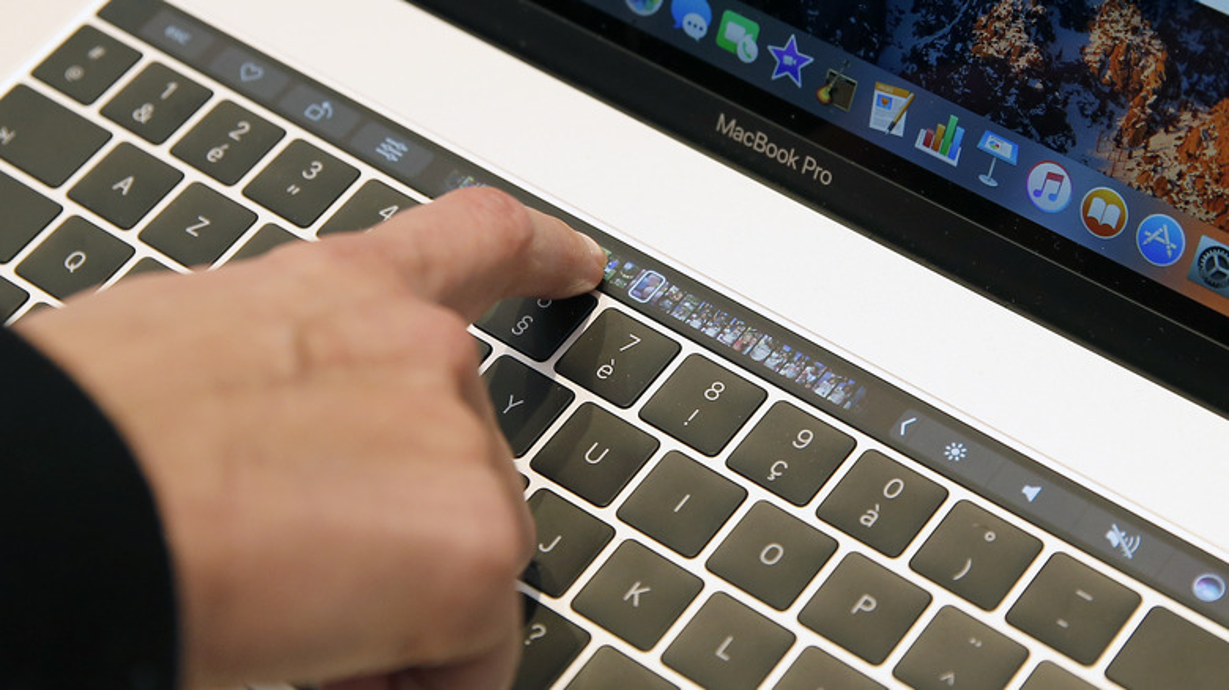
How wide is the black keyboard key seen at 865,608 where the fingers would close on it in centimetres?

approximately 1.8 centimetres

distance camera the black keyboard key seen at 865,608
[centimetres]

approximately 32.1 centimetres

